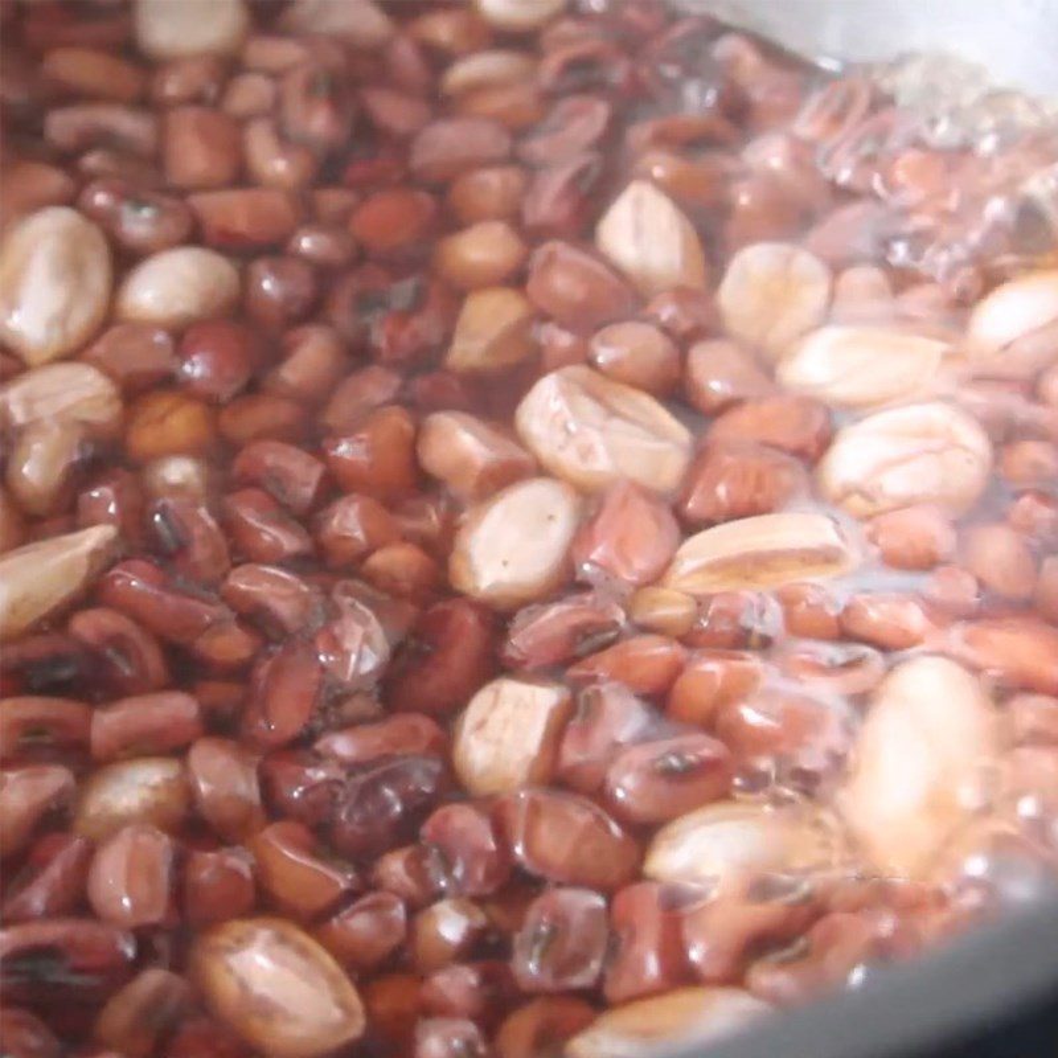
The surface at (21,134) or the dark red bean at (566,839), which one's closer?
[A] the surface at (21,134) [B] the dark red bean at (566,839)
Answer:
B
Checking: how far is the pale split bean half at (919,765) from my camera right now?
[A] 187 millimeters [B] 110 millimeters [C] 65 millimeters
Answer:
A
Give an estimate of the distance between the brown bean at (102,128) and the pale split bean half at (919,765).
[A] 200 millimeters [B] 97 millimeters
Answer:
B
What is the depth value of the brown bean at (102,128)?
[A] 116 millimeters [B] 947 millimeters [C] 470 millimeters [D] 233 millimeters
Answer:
D
